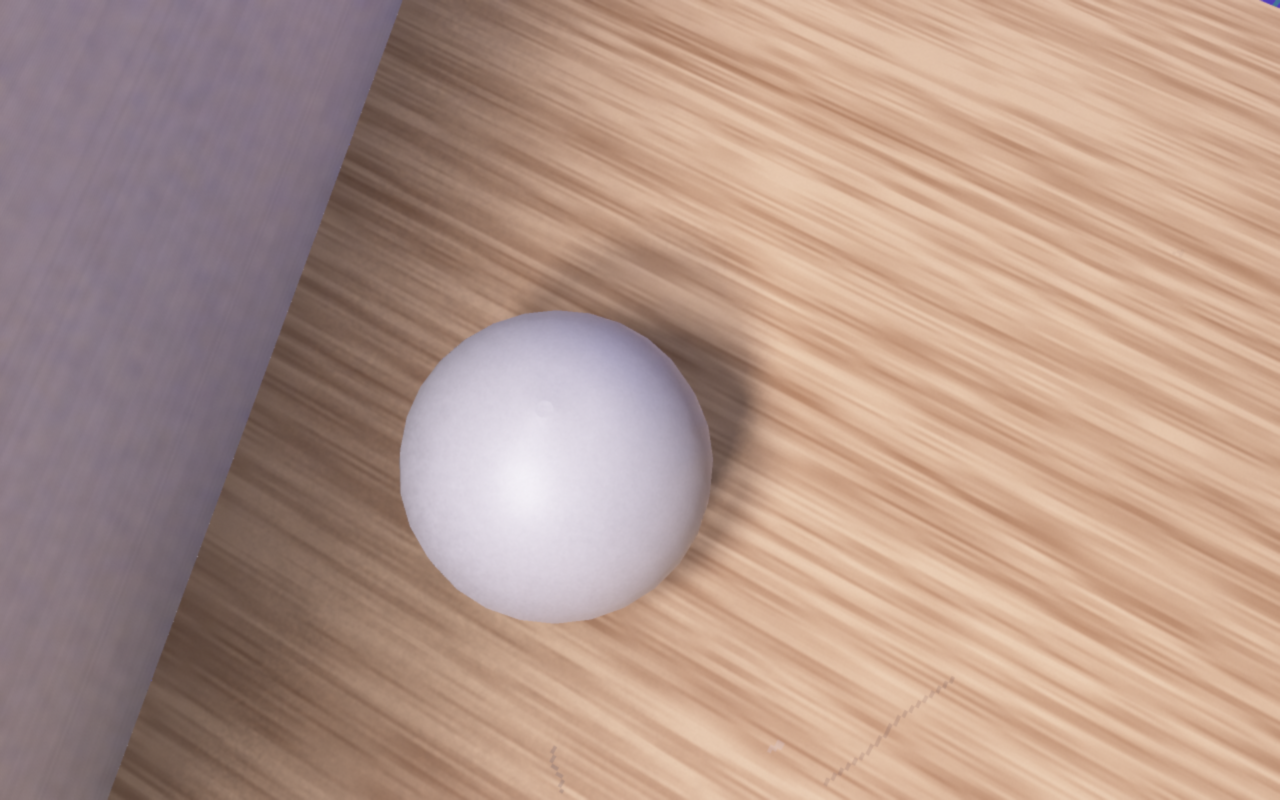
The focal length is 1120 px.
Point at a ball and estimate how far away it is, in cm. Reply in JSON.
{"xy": [555, 466], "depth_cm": 17.8}
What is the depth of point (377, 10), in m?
0.267
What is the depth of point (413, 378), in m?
0.243
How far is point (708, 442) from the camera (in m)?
0.201
